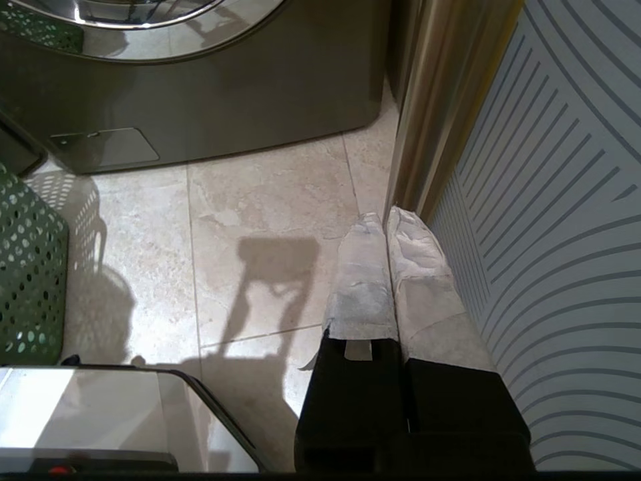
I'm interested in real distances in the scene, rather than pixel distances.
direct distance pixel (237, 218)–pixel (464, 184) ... 0.611 m
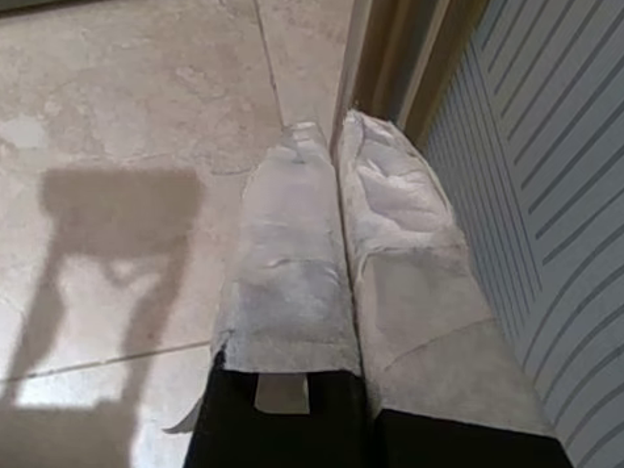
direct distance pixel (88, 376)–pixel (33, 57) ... 0.356 m
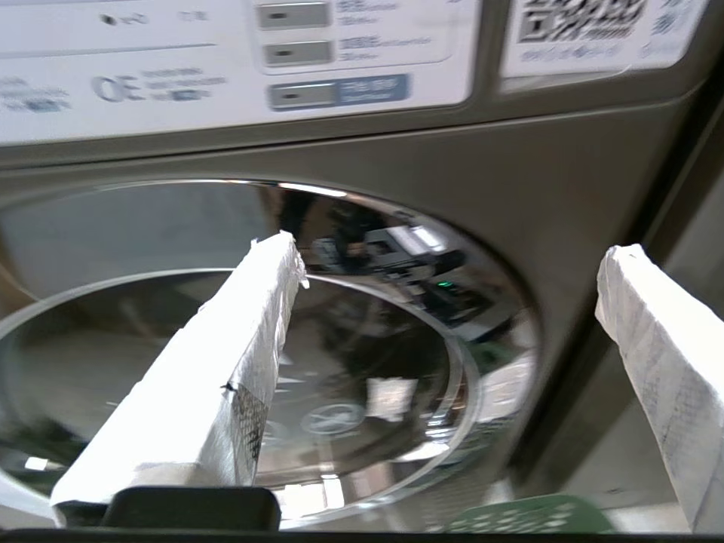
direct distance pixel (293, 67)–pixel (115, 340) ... 0.274 m
